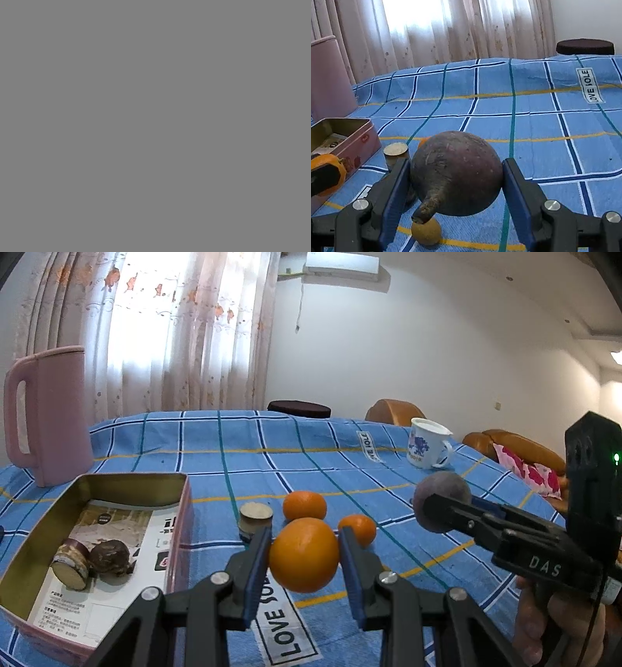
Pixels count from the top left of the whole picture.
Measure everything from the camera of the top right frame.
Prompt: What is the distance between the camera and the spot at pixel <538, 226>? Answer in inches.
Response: 2.8 in.

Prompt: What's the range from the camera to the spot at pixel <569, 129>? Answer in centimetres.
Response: It's 27.8 cm away.

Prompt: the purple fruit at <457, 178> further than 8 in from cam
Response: no

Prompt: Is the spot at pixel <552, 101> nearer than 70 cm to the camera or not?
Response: yes

